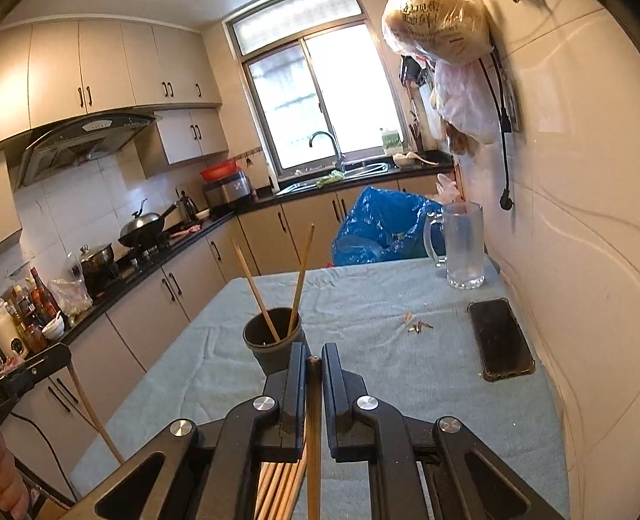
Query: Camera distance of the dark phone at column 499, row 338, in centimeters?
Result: I'd estimate 31.5cm.
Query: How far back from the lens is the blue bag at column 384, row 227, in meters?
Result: Roughly 0.879m from the viewpoint.
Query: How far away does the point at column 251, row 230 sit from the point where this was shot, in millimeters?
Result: I'd say 1820mm.
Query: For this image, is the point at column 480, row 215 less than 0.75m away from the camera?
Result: Yes
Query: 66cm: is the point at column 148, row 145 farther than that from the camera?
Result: Yes
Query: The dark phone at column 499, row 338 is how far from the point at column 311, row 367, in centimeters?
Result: That's roughly 34.3cm.
